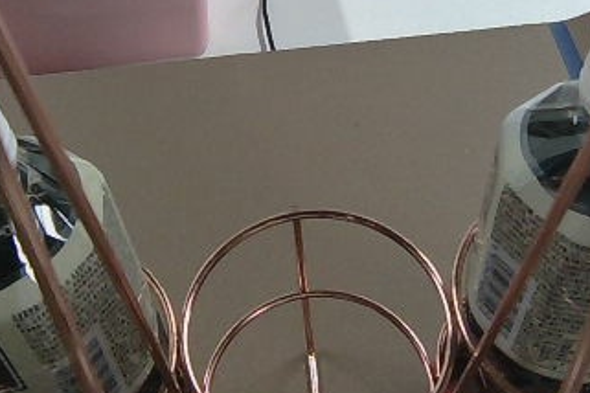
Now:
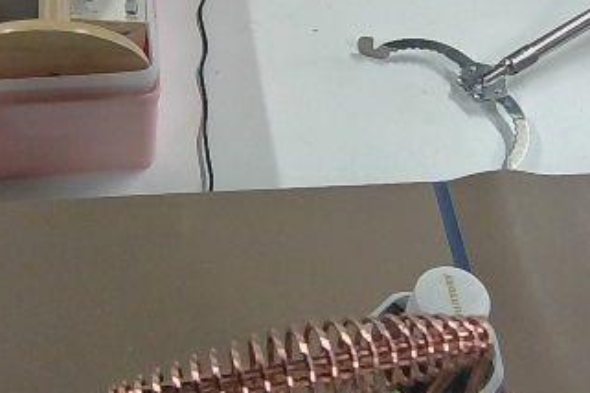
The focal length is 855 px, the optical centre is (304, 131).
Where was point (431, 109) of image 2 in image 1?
out of view
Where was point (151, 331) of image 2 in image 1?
[207, 210]
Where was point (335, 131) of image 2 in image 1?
[417, 1]
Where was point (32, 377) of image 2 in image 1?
hidden
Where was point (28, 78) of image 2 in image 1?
out of view
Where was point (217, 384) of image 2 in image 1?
moved
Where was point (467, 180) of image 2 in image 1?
out of view
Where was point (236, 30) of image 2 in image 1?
out of view
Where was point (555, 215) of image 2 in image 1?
out of view
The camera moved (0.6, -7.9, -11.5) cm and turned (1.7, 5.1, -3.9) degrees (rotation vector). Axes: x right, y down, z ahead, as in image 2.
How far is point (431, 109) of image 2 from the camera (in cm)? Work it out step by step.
Match in image 1: out of view, so can't triangulate
Depth by eye: about 83.0 cm
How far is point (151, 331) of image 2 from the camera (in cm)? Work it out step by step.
Match in image 1: (207, 210)
Lens distortion: small
Corrected for the turn = (207, 210) rotated by (-1.7, -5.1, 3.9) degrees = (122, 227)
Parallax in y = 227 - 331 = -104 px
Pixels from centre = 227 - 131 = 96 px
Depth = (focal length * move down - pixels from centre * move ahead) / parallax = (855 * (-7.9) - 96 * (-11.5)) / (-104) = (-6754.5 - (-1104)) / (-104) = -5650.5 / (-104) = 54.3 cm
